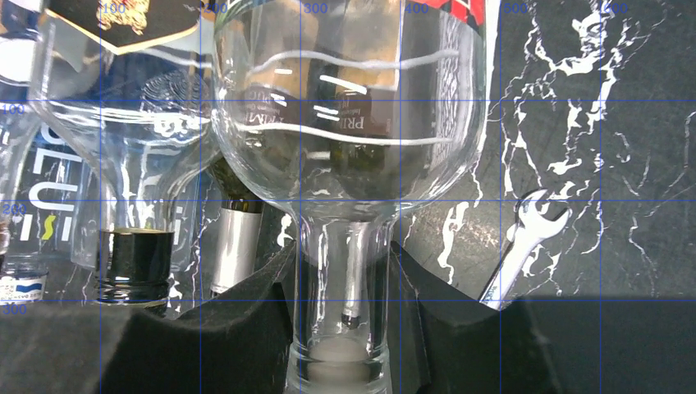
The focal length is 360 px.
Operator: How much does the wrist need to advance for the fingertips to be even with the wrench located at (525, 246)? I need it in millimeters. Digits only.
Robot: 59
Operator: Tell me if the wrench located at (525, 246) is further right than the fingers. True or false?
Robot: true
